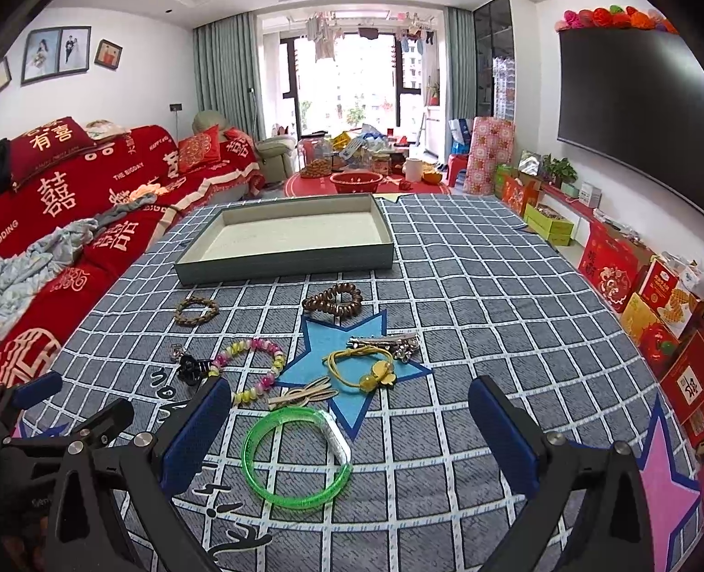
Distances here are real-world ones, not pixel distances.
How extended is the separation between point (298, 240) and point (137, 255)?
2.906 ft

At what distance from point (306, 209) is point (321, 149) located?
1054 mm

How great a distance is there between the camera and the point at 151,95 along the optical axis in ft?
5.613

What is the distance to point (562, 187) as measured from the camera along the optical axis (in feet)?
5.636

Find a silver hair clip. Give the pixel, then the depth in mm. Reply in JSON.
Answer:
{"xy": [388, 339], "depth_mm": 245}

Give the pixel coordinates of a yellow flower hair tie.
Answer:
[363,370]

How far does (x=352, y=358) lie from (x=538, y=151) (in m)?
2.959

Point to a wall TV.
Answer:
(631, 94)

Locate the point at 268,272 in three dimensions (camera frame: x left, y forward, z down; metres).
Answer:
(0.105, 0.343, -0.017)

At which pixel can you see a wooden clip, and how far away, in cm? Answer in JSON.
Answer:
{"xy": [304, 393], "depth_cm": 20.7}

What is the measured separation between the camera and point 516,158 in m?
2.230

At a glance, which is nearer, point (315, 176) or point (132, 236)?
point (132, 236)

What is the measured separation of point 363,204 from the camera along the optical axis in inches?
20.03

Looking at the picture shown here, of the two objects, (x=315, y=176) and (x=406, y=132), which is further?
(x=406, y=132)

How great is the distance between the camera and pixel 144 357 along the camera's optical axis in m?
0.236

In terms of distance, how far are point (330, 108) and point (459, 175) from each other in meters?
2.771

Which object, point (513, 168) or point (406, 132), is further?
point (406, 132)

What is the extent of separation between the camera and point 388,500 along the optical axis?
0.138 meters

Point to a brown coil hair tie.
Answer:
(332, 298)

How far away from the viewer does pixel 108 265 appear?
0.739 metres

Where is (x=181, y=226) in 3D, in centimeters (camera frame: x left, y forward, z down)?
(37.9, 53.9, -13.7)

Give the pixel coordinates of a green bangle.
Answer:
(298, 459)

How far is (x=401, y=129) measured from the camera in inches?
169.16
